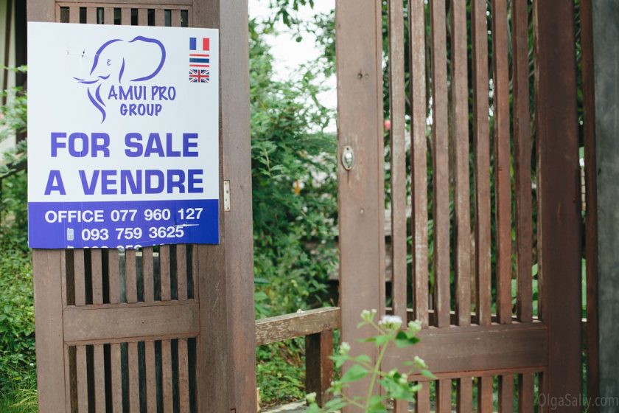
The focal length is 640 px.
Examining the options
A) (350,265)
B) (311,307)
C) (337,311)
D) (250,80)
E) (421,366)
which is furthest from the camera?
(311,307)

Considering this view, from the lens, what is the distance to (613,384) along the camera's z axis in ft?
7.73

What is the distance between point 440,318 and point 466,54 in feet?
3.34

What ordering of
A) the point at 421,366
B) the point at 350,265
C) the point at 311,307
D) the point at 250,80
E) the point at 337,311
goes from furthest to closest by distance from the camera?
the point at 311,307 > the point at 250,80 > the point at 337,311 > the point at 350,265 > the point at 421,366

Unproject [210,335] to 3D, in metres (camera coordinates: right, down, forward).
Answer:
(-0.40, 0.52, 2.59)

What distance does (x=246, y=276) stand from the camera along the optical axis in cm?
260

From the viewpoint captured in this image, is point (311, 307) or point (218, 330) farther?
point (311, 307)

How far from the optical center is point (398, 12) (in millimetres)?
2438

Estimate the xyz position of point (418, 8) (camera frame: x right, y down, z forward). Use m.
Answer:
(0.41, -0.75, 2.43)

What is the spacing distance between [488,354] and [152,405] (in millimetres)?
1343

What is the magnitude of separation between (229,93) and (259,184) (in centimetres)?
250

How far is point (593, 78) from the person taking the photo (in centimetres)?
238

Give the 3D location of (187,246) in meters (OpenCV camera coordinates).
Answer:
(-0.51, 0.17, 2.68)

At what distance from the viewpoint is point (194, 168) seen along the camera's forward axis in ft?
8.47

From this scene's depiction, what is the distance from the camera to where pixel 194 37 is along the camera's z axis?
2.59 metres

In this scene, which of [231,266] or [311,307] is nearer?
[231,266]

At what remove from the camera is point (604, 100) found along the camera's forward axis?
236cm

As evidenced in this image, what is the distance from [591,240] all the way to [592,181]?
224 mm

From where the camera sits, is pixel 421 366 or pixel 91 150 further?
pixel 91 150

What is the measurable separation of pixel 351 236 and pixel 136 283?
0.92 metres

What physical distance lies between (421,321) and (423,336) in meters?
0.05

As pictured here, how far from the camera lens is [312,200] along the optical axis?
5.51m

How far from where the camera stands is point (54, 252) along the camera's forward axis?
97.0 inches
